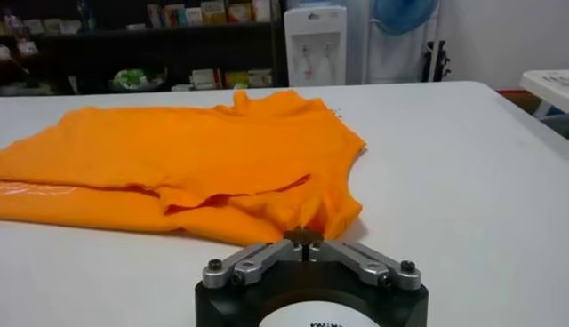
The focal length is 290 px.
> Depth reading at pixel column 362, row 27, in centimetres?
It's roughly 168.0 cm from the lens.
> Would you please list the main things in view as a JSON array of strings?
["orange fabric", "white table", "robot gripper", "dark shelves", "water dispenser", "blue fan"]
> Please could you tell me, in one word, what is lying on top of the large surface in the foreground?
Fabric
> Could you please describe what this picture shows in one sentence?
A robot gripper is at the edge of a piece of orange fabric lying on a white table, with dark shelves and a water dispenser in the background.
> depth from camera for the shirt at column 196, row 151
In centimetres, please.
Maybe 39.6 cm.
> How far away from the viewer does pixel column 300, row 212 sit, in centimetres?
Roughly 25.2 cm.
